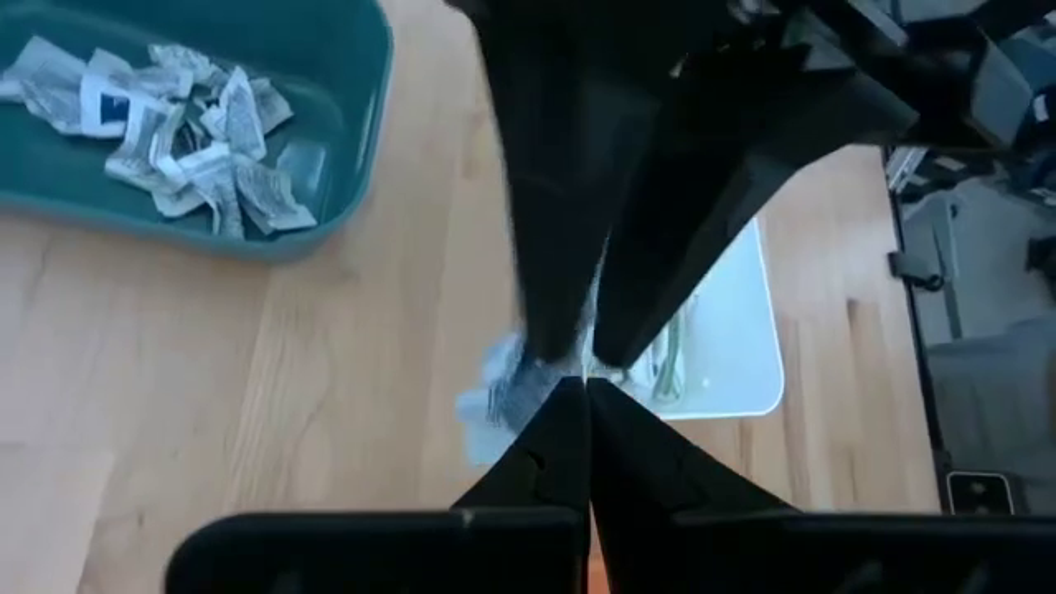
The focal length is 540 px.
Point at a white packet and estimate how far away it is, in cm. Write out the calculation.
Position in the image: (276, 213)
Edges: (246, 209), (289, 182)
Apparent span = √((289 - 246)² + (209 - 182)²) = 51 px
Actual span ≈ 2.7 cm
Depth = focal length × actual span / apparent span = 540 × 2.7 / 51 = 28.6 cm
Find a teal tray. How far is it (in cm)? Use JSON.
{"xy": [314, 43], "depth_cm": 28.6}
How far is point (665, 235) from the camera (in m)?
0.120
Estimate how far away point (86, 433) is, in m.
0.234
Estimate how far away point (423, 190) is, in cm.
33.1
